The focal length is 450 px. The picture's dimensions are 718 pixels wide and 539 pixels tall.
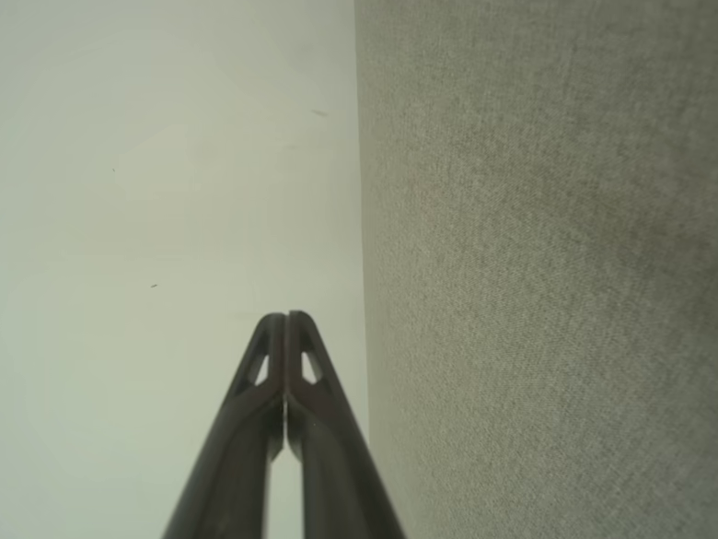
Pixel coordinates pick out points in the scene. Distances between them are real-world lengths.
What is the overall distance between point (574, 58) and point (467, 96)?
56 millimetres

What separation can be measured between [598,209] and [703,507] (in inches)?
3.00

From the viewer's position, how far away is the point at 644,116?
0.371 feet

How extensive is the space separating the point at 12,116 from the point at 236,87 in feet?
0.700

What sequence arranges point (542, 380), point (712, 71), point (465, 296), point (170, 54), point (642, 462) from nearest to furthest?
point (712, 71) < point (642, 462) < point (542, 380) < point (465, 296) < point (170, 54)

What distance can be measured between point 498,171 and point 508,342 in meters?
0.063

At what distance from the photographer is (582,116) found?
13.0 centimetres

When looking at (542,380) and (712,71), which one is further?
(542,380)

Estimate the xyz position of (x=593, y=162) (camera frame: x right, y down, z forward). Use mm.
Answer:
(62, -28, 129)

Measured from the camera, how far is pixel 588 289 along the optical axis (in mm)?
138

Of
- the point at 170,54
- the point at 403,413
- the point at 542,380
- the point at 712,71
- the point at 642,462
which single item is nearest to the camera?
the point at 712,71

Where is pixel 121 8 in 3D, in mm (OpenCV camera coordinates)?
(-207, -229, 373)

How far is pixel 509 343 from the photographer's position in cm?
17.8

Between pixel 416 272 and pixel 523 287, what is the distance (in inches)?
3.63

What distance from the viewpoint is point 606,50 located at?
120mm

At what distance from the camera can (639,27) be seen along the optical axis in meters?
0.110

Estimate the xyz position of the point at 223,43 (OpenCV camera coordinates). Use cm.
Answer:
(-12.8, -21.4, 41.7)

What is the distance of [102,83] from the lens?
0.399 meters

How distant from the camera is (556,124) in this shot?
5.48 inches

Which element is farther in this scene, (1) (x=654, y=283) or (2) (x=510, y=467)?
(2) (x=510, y=467)

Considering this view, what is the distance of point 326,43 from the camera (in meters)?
0.439

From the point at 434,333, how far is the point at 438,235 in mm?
53

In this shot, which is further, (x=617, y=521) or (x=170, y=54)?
(x=170, y=54)
